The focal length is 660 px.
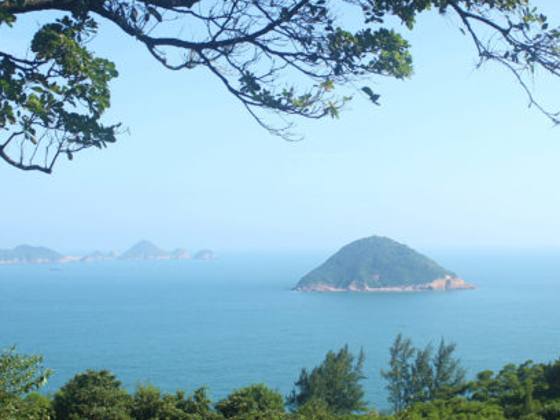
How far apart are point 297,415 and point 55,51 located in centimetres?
660

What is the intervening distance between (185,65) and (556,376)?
72.8 ft

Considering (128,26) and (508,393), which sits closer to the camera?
(128,26)

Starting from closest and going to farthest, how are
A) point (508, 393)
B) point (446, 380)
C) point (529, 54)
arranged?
point (529, 54), point (508, 393), point (446, 380)

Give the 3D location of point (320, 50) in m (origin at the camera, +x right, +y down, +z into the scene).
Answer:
(0.30, -1.17, 4.73)

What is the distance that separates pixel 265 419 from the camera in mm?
8846

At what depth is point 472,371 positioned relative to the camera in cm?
5618

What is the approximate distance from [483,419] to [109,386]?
9.94 metres

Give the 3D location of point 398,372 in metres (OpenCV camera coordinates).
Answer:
(6.86, 9.27, 37.88)

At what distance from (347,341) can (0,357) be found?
6595 cm

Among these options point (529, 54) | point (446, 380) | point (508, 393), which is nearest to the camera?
point (529, 54)

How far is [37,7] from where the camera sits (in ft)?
14.3

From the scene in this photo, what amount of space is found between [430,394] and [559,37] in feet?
114

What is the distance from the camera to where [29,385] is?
7.34m

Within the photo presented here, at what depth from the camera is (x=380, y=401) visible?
51670mm

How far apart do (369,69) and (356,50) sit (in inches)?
7.0

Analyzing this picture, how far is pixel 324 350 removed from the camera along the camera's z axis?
2601 inches

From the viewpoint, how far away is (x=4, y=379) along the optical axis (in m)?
7.18

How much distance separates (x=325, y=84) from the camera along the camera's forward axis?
4676mm

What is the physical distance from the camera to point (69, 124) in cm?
415

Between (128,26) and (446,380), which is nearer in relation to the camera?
(128,26)

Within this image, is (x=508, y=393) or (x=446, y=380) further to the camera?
(x=446, y=380)

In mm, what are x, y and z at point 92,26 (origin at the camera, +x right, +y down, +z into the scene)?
(-1253, -1239, 4493)
